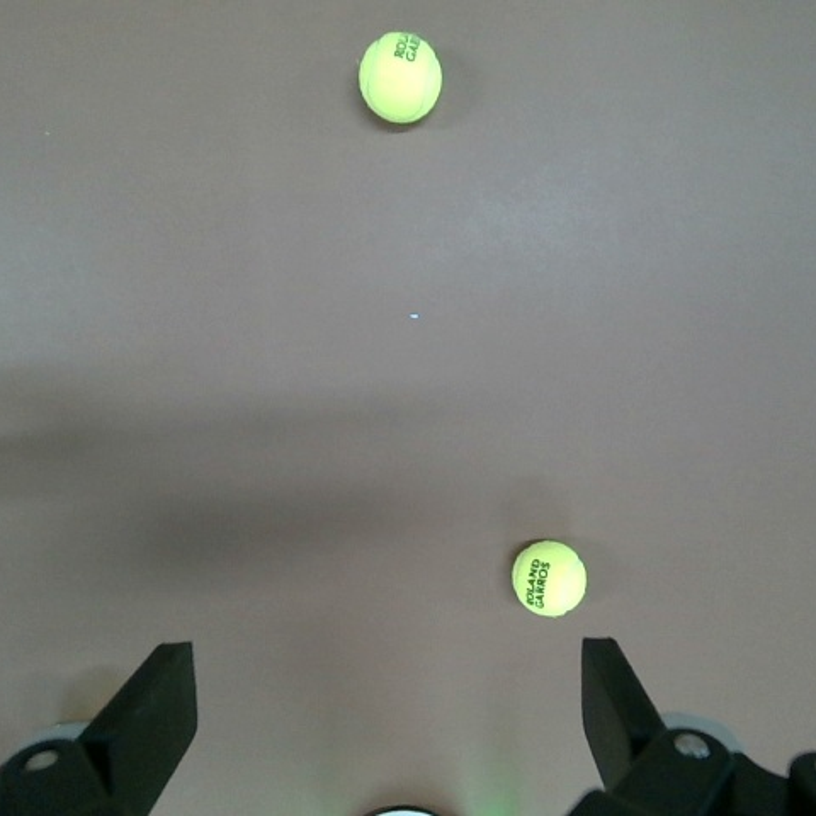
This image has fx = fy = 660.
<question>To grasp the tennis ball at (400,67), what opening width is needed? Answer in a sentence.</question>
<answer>The breadth of the tennis ball at (400,67) is about 6.7 centimetres.</answer>
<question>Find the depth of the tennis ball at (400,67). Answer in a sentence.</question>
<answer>The tennis ball at (400,67) is at a depth of 52.1 centimetres.</answer>
